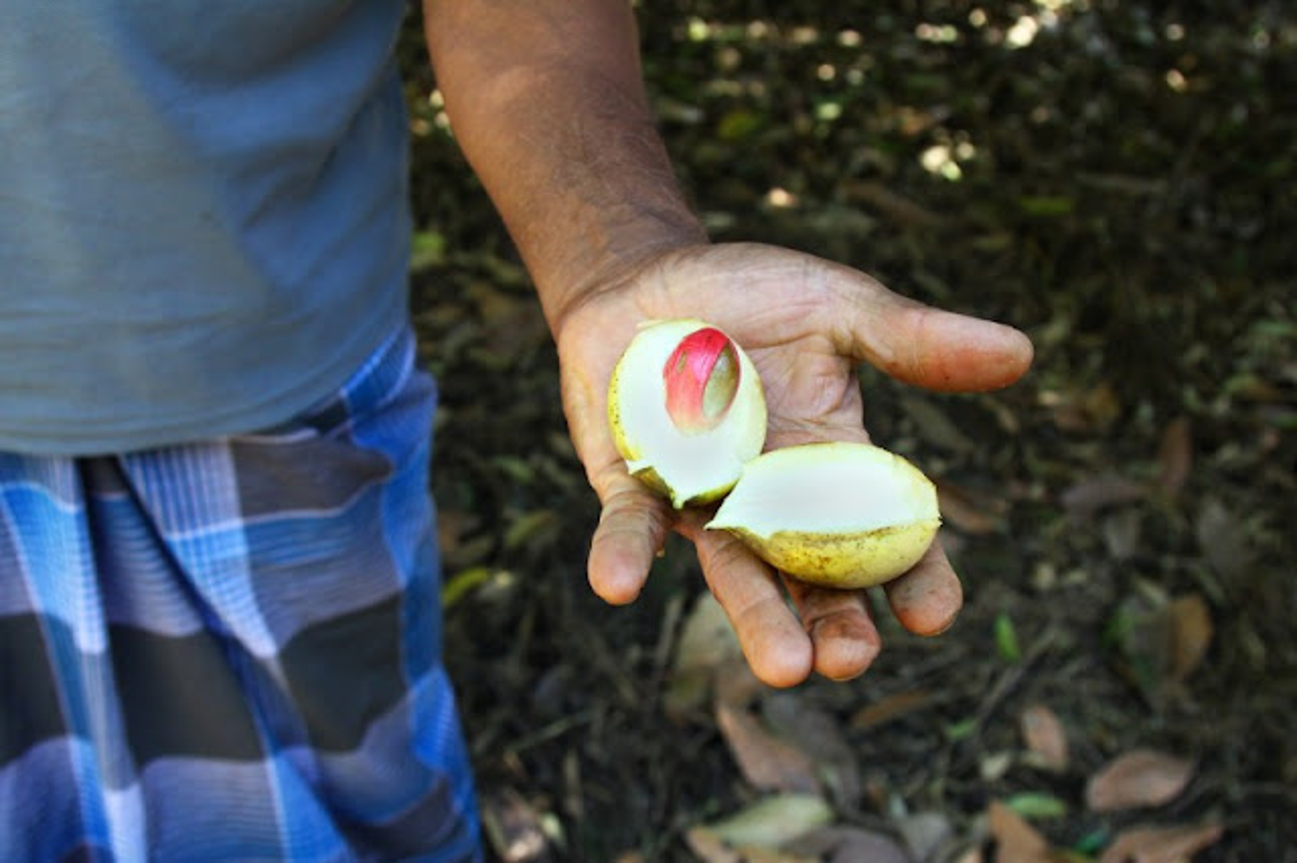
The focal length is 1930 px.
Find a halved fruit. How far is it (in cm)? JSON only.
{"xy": [833, 513], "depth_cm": 61.7}
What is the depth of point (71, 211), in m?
0.567
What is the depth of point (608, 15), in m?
0.689
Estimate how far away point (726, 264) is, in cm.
64.6
